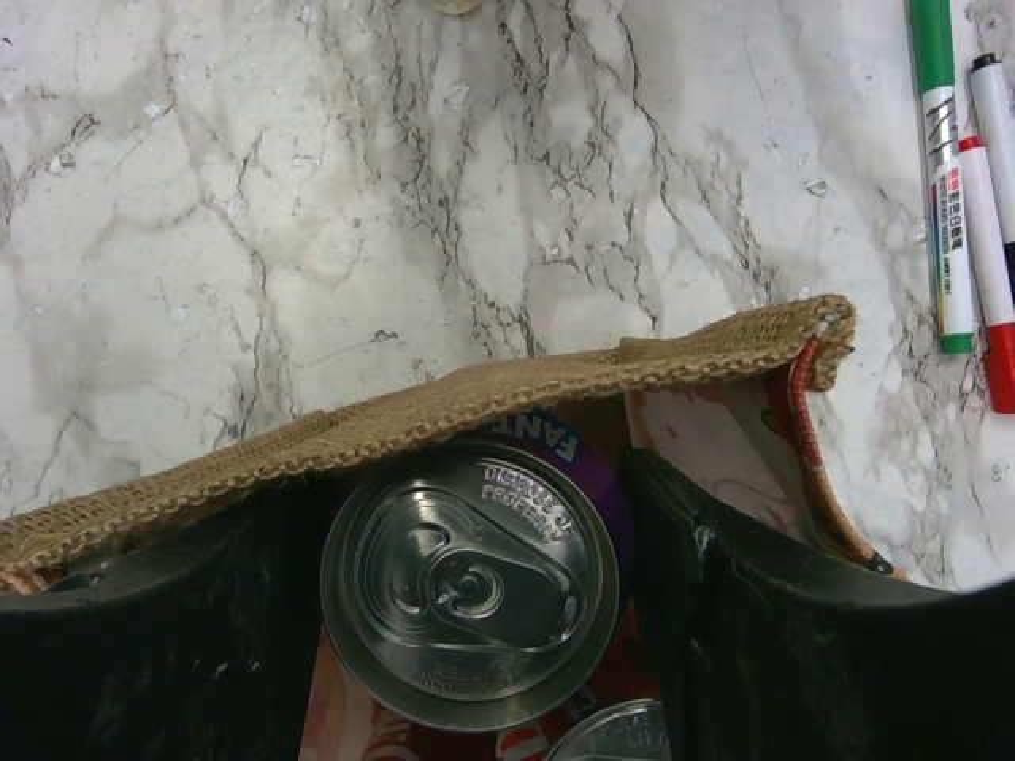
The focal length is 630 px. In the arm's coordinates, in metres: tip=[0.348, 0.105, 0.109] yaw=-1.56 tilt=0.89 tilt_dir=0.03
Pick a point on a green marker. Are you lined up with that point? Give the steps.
Green marker: pixel (939, 175)
Spot straight below the gripper: (481, 460)
Gap right in the picture ≈ 0.167 m
Gap up in the picture ≈ 0.095 m
Picture right, in the arm's axes = (cos(yaw), sin(yaw)) = (cos(-1.56), sin(-1.56)) = (0.011, -1.000)
Picture up, in the arm's axes = (-sin(yaw), cos(yaw)) = (1.000, 0.011)
Move = gap right * picture right + gap up * picture up = 0.167 * (0.011, -1.000) + 0.095 * (1.000, 0.011) = (0.097, -0.166) m
Goal = tip + move = (0.348, 0.105) + (0.097, -0.166) = (0.445, -0.061) m
Distance to move = sqrt(0.097^2 + (-0.166)^2) = 0.192 m
Lined up (within 0.02 m)? 0.192 >= 0.02, so no
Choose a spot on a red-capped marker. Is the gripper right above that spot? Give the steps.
Red-capped marker: pixel (987, 206)
Spot straight below the gripper: (481, 460)
Gap right in the picture ≈ 0.184 m
Gap up in the picture ≈ 0.083 m
Picture right, in the arm's axes = (cos(yaw), sin(yaw)) = (cos(-1.56), sin(-1.56)) = (0.011, -1.000)
Picture up, in the arm's axes = (-sin(yaw), cos(yaw)) = (1.000, 0.011)
Move = gap right * picture right + gap up * picture up = 0.184 * (0.011, -1.000) + 0.083 * (1.000, 0.011) = (0.085, -0.183) m
Goal = tip + move = (0.348, 0.105) + (0.085, -0.183) = (0.433, -0.078) m
Distance to move = sqrt(0.085^2 + (-0.183)^2) = 0.202 m
Lined up (within 0.02 m)? 0.202 >= 0.02, so no
